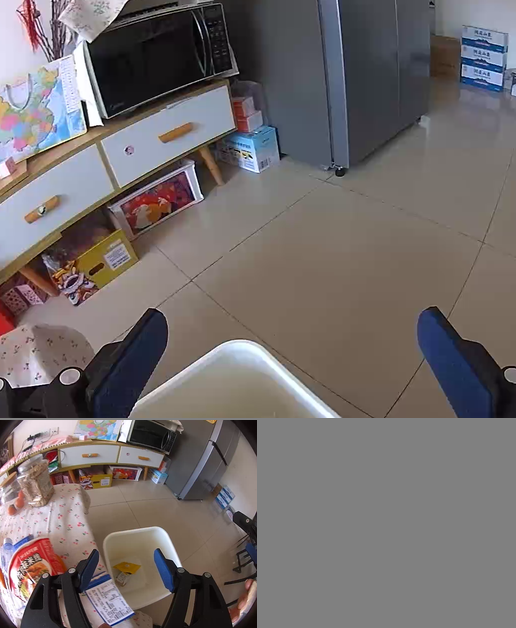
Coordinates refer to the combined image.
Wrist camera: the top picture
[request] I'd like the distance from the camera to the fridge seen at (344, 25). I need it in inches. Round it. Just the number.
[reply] 31
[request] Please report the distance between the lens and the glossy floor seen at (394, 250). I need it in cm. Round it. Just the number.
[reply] 77
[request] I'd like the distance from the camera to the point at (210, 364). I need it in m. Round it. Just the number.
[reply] 0.34
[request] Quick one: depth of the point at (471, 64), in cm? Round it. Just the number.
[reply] 196
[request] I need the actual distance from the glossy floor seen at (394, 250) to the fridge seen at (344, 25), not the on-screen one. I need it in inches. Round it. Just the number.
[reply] 27
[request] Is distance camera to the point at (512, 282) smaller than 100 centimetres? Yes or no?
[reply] yes
